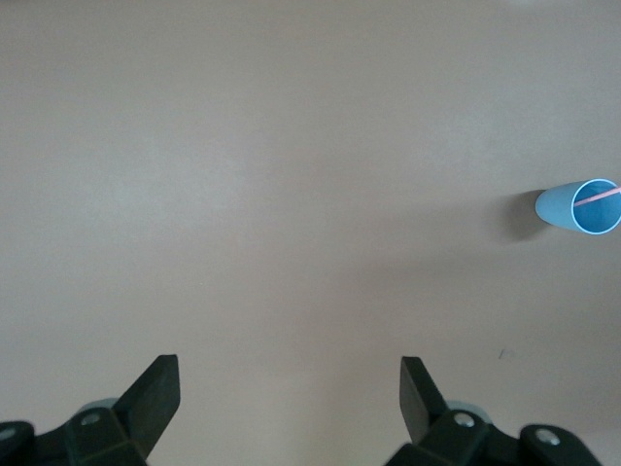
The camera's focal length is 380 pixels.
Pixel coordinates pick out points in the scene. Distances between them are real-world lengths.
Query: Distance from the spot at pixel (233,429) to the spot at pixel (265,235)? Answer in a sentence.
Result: Measured point to point, the spot at pixel (265,235) and the spot at pixel (233,429) are 0.344 m apart.
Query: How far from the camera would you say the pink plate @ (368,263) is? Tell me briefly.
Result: No pink plate in view, so I can't say.
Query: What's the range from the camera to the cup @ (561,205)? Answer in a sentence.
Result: The photo places the cup @ (561,205) at a depth of 0.556 m.
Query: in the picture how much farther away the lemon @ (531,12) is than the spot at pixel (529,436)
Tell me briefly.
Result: I can't see the lemon here.
